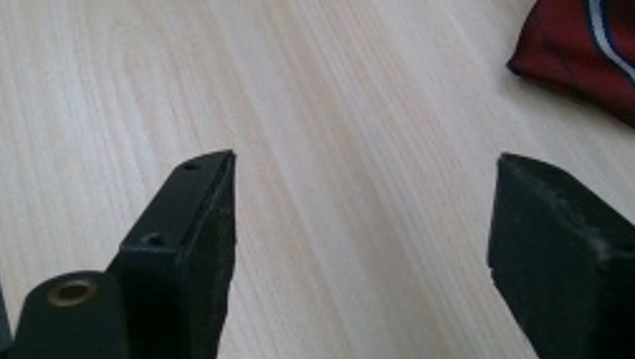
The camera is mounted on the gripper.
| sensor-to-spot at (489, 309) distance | 17.9 cm |
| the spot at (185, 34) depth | 21.3 cm |
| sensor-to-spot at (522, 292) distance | 9.4 cm |
